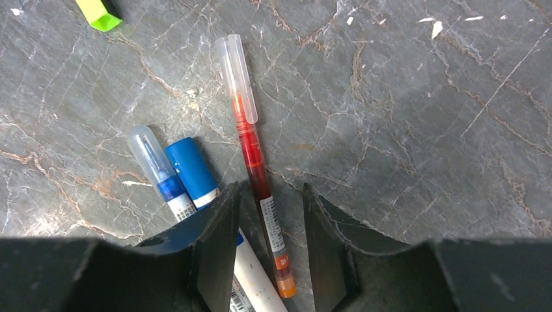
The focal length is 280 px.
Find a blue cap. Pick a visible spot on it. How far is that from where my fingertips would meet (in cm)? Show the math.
Where the fingertips would meet: pixel (271, 188), depth: about 15.0 cm
Blue cap: pixel (183, 152), depth: about 14.3 cm
Ahead = object depth - fingertip depth = 14.3 - 15.0 = -0.7 cm
Right of the fingertips: about -4.5 cm
Down from the fingertips: about -1.9 cm
Total distance = sqrt(ahead^2 + right^2 + down^2) = sqrt((-0.7)^2 + (-4.5)^2 + (-1.9)^2) = 4.9 cm
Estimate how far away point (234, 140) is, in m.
0.153
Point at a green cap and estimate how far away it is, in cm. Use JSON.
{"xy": [102, 16], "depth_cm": 13.8}
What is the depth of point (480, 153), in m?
0.143
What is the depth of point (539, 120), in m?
0.139
